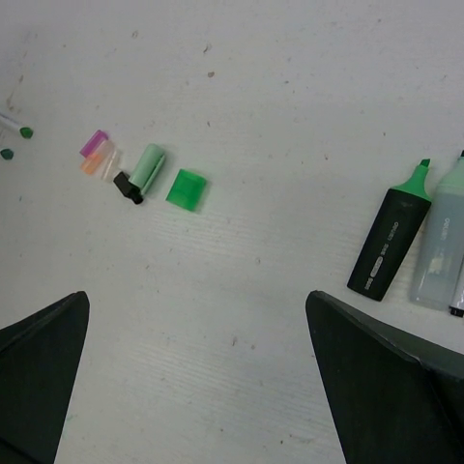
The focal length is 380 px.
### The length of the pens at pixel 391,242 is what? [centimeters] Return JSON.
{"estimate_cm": 9.9}

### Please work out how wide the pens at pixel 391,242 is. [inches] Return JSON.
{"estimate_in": 1.1}

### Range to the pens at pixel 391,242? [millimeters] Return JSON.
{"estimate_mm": 247}

